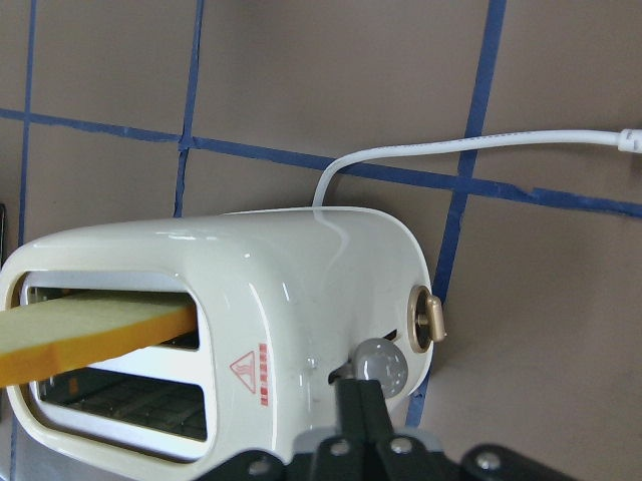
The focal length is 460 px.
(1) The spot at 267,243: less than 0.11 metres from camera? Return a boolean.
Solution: False
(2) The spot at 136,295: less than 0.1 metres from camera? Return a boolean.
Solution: False
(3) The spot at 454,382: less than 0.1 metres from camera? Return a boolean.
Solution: False
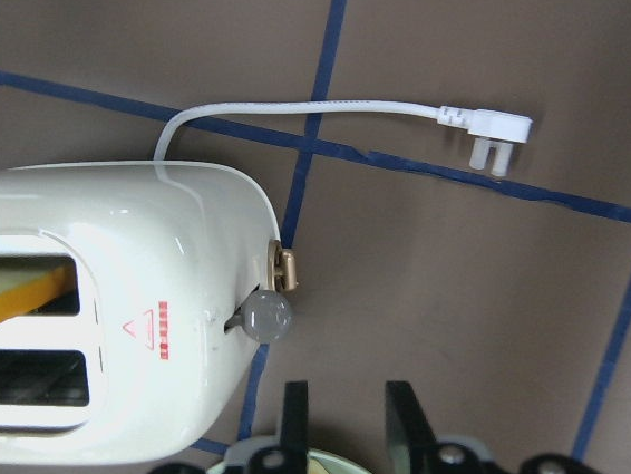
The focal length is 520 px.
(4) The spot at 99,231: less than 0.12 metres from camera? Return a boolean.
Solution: False
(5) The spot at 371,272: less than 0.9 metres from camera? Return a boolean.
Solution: True
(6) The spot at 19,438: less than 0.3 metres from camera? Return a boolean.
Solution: True
